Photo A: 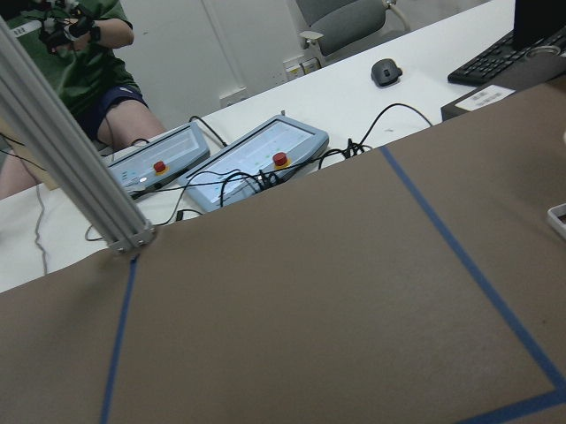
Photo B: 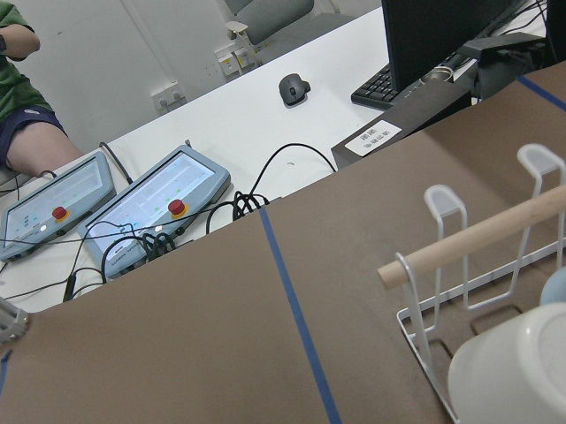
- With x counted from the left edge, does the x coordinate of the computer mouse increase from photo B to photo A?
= yes
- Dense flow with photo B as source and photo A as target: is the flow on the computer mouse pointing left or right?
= right
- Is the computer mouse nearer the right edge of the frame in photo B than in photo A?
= no
